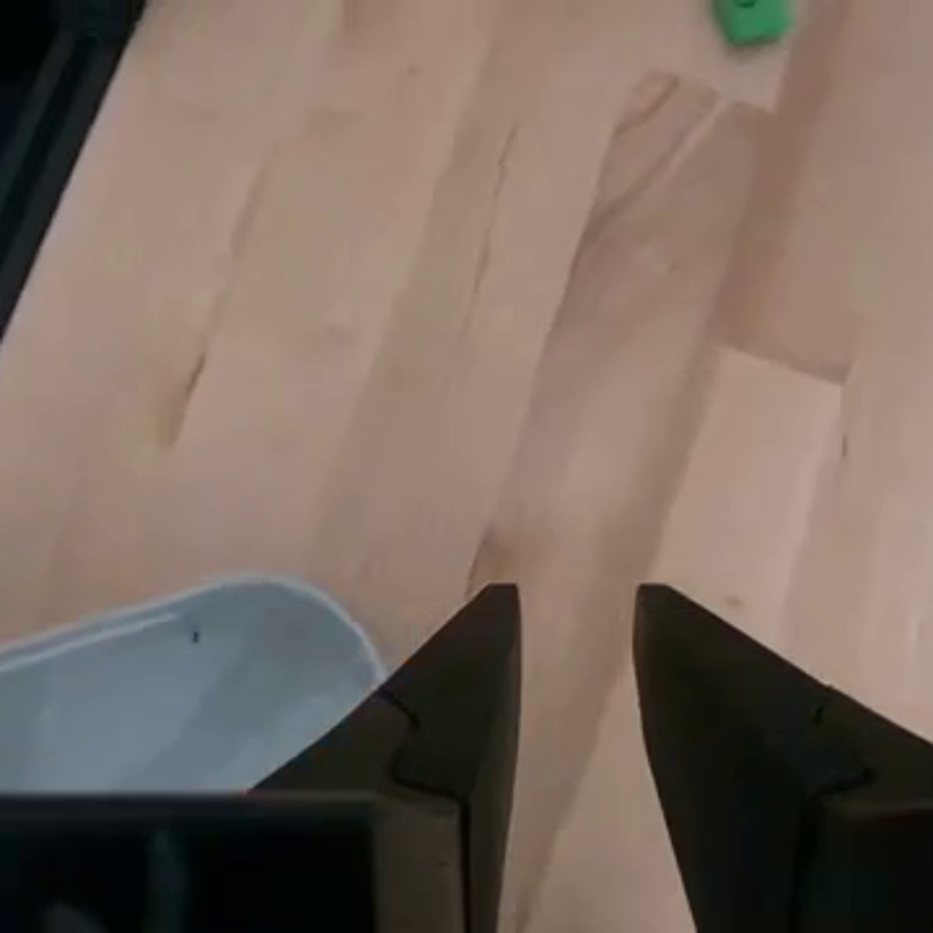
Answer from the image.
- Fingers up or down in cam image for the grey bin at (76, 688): down
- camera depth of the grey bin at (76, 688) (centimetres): 22.9
